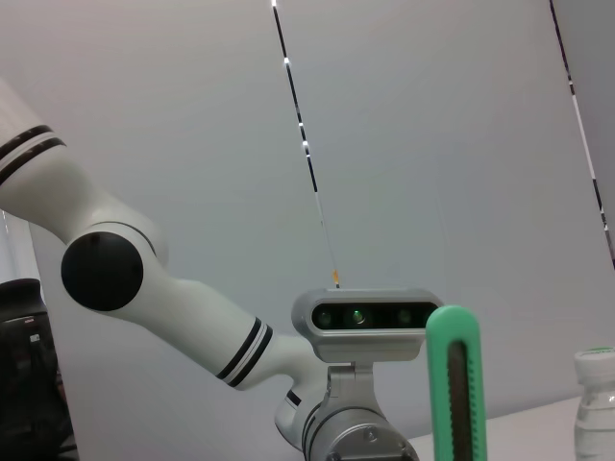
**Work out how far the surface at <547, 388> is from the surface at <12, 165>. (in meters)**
It comes to 0.761m.

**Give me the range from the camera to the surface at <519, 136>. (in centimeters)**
87.1cm or so.

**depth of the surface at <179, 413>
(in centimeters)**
Around 84.4cm.

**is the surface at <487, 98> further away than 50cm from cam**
yes

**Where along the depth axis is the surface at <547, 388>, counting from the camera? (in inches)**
The depth is 33.9in.

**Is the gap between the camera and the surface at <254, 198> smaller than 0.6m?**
no

